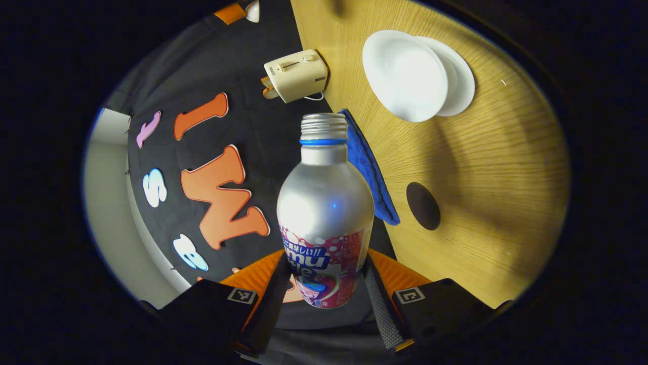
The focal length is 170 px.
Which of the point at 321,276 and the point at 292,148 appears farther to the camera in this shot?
the point at 292,148

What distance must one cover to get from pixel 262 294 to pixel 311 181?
0.079 metres

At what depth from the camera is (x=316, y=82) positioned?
37.8cm

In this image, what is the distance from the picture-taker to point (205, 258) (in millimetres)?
504

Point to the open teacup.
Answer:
(405, 76)

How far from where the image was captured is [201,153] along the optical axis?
0.485 m

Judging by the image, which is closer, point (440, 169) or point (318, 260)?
point (318, 260)

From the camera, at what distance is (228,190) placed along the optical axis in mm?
484

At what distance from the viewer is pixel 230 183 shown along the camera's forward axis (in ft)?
1.598

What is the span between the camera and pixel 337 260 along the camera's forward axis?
0.083 m

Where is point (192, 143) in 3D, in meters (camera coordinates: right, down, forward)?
(-0.547, -0.198, 0.488)

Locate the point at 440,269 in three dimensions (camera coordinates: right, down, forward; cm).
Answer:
(25.3, 20.8, 23.3)

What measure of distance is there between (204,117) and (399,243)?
2.921 feet

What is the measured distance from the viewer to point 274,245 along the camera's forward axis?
50.8cm

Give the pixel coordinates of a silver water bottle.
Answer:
[324,203]

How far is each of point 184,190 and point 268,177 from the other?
1.275 ft

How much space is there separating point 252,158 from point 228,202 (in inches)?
7.52

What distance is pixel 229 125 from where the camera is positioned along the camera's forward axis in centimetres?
50.3

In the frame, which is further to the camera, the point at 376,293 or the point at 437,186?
the point at 437,186
